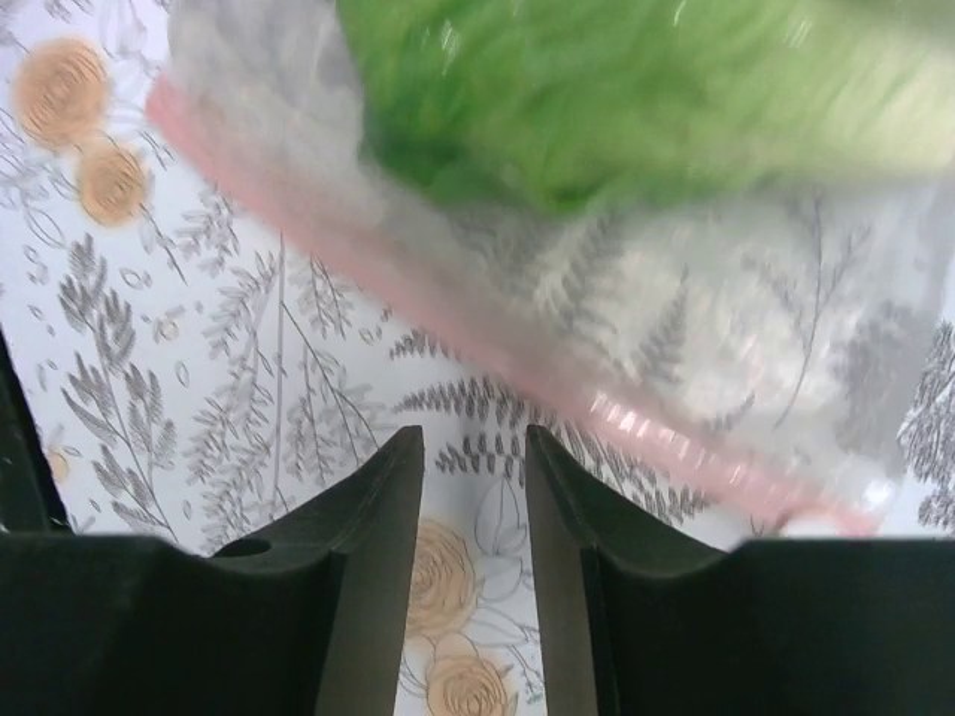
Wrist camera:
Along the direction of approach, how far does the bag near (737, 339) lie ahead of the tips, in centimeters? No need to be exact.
About 4 cm
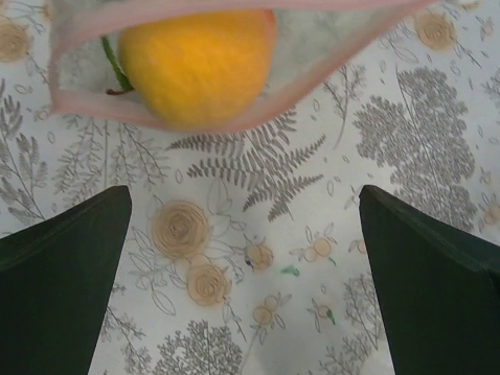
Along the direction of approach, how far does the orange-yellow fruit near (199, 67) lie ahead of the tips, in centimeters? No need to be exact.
About 6 cm
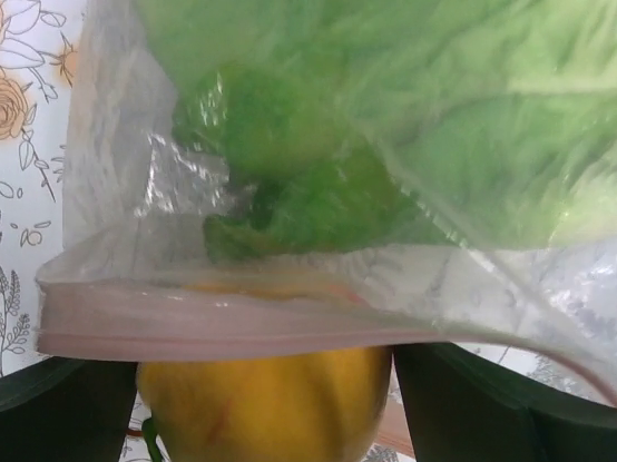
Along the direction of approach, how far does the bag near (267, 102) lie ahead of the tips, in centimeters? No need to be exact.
About 8 cm
